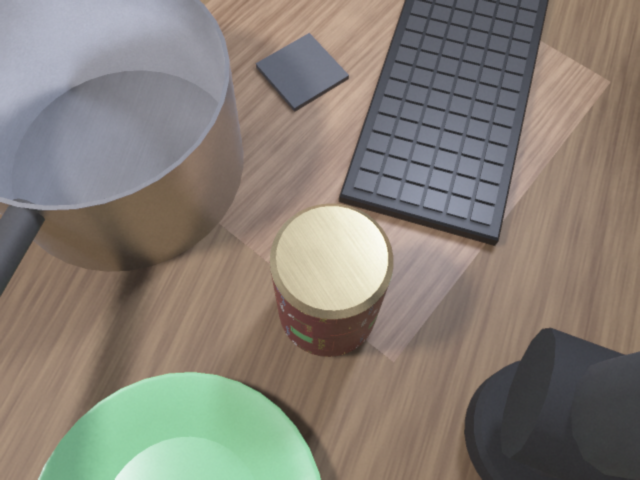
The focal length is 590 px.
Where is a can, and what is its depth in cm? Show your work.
Location: (330, 277)
Edge pixels: (270, 258), (383, 299)
Apparent size = sqrt((383 - 270)^2 + (299 - 258)^2) = 120 px
Real size ≈ 7.0 cm
Distance from the camera = focal length * real size / apparent size = 590 * 7.0 / 120 = 34.4 cm
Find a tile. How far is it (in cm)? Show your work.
Location: (302, 72)
Edge pixels: (274, 88), (329, 54)
Apparent size = sqrt((329 - 274)^2 + (88 - 54)^2) = 65 px
Real size ≈ 6.1 cm
Distance from the camera = focal length * real size / apparent size = 590 * 6.1 / 65 = 55.4 cm
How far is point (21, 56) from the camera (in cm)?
46.6
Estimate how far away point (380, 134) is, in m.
0.49
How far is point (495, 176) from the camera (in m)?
0.48
